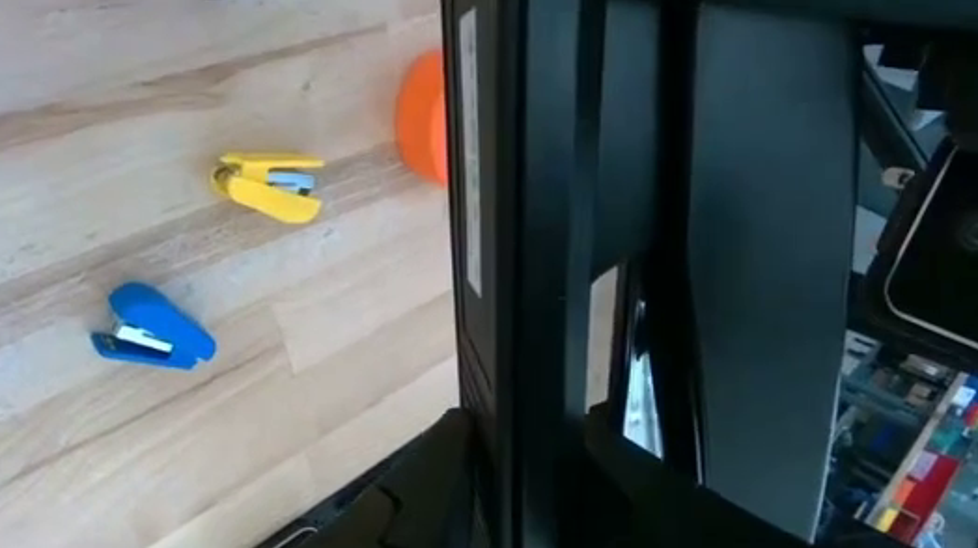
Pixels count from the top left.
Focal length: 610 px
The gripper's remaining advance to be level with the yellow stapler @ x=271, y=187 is 5.1 inches.
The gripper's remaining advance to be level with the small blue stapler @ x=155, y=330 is 4.1 inches.
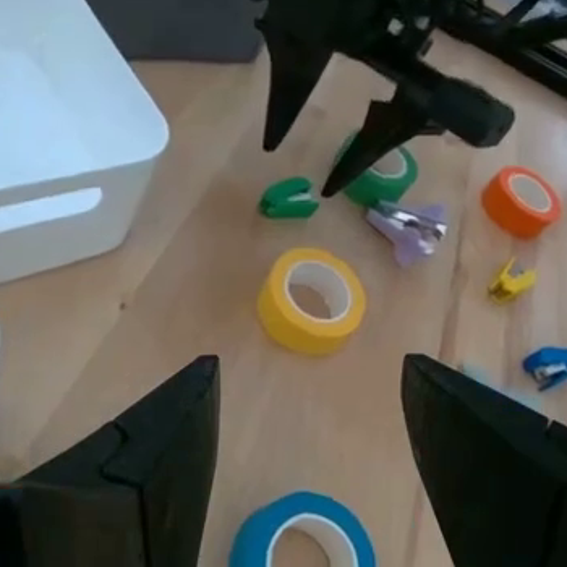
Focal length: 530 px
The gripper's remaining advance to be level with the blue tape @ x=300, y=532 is 3.9 inches.
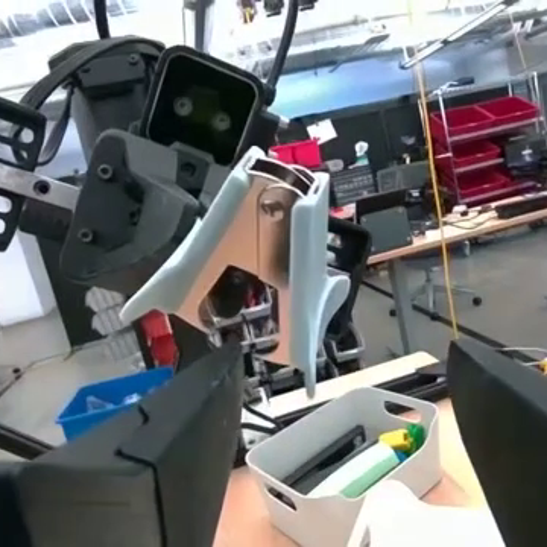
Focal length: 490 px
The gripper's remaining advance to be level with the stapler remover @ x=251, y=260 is 0.5 inches.
